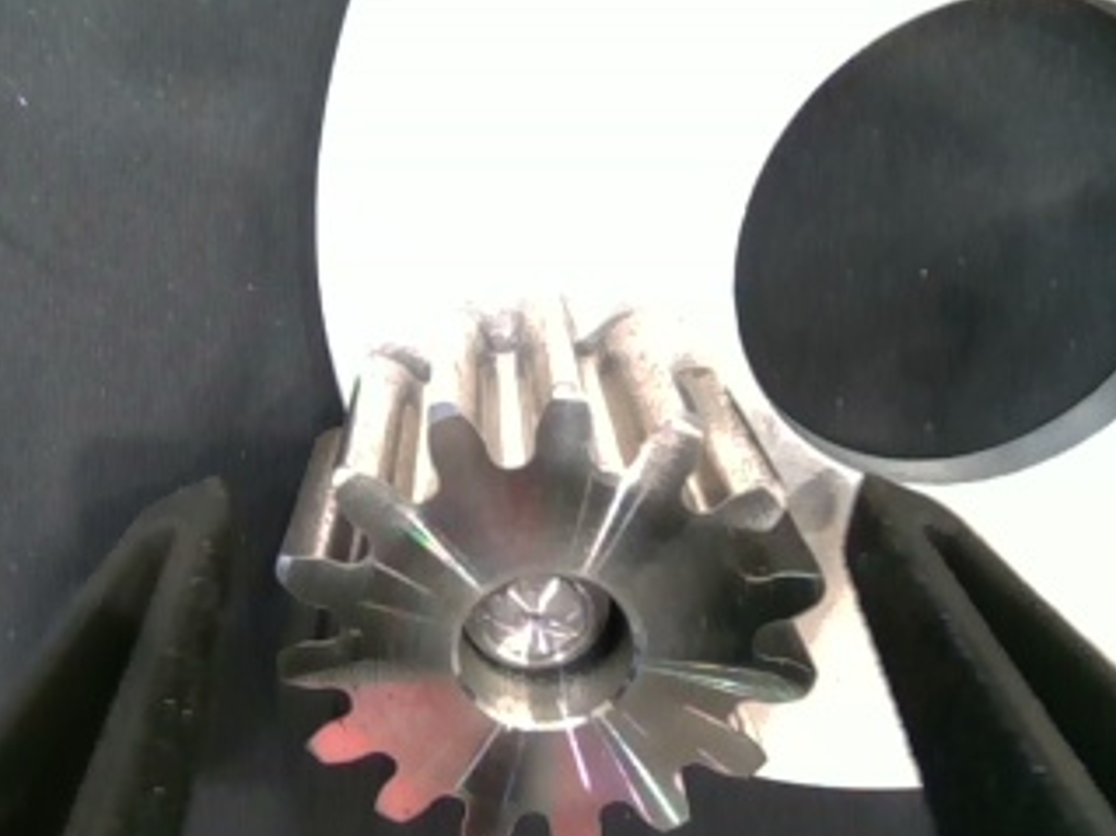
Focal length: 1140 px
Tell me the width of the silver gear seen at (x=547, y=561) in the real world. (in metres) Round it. 0.05 m
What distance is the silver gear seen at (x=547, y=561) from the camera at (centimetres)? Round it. Its depth is about 10 cm.
